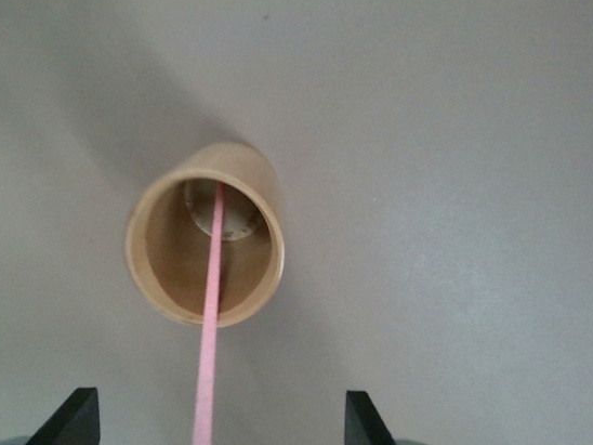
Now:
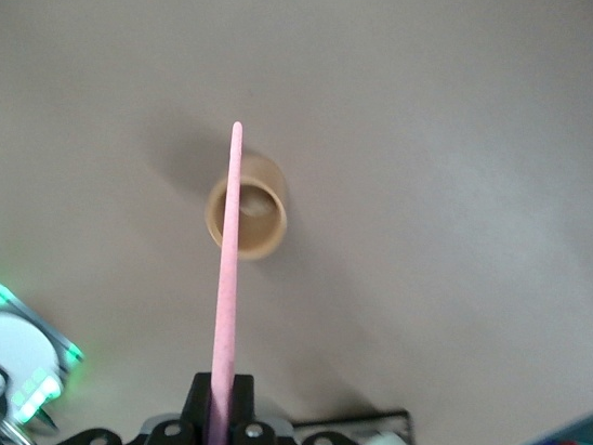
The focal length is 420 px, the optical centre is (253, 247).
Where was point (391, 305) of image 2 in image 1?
[391, 406]
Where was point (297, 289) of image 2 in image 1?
[258, 353]
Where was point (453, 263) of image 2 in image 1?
[498, 366]
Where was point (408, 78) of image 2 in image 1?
[526, 63]
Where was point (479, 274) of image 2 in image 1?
[529, 389]
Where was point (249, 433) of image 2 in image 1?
on the gripper
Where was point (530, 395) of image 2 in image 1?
out of view
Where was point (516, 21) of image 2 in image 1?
out of view
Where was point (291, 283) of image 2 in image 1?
[253, 342]
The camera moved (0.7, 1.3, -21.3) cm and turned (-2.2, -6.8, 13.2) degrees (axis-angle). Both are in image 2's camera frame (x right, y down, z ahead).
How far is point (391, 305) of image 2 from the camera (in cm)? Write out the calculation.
Match in image 1: (391, 406)
Lens distortion: small
With the camera's turn undone = (391, 406) rotated by (2.2, 6.8, -13.2) degrees = (479, 353)
Disparity in x = 479 - 391 = 88 px
Pixels from centre = 479 - 253 = 226 px
Depth = (focal length · move right - pixels from centre · move ahead) / disparity = (420 · 0.7 - 226 · (-21.3)) / 88 = (294 - (-4813.8)) / 88 = 5107.8 / 88 = 58.0 cm
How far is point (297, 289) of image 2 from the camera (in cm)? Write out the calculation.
Match in image 1: (258, 353)
Lens distortion: small
With the camera's turn undone = (258, 353) rotated by (2.2, 6.8, -13.2) degrees = (330, 328)
Disparity in y = 328 - 289 = 39 px
Pixels from centre = 328 - 247 = 81 px
Depth = (focal length · move down - pixels from centre · move ahead) / disparity = (420 · 1.3 - 81 · (-21.3)) / 39 = (546 - (-1725.3)) / 39 = 2271.3 / 39 = 58.2 cm
